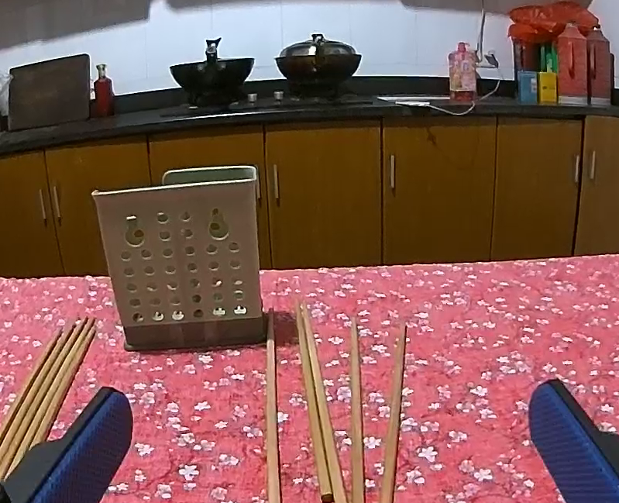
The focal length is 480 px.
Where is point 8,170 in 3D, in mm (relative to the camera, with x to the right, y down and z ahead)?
(-1057, -279, 1419)

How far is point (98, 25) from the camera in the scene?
179.7cm

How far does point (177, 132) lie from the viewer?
144.5cm

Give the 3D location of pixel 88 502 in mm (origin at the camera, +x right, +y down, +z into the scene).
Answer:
(-47, 53, 83)

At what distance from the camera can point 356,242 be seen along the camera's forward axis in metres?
1.62

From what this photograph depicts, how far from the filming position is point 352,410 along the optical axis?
1.017 feet

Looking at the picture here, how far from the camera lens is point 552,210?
64.56 inches

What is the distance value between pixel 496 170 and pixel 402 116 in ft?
1.30

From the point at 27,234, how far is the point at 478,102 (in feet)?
5.47

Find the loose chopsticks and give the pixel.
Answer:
(324, 415)

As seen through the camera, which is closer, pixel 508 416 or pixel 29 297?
pixel 508 416

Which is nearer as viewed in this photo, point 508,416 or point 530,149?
point 508,416

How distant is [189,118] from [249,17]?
0.72m

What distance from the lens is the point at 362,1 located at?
1.87 m

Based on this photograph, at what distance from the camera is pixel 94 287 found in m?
0.53

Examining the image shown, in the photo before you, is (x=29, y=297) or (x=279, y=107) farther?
(x=279, y=107)

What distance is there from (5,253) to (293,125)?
3.758 feet

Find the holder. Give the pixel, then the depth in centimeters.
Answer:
(186,267), 38.1 centimeters

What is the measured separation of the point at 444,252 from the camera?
1.66 meters
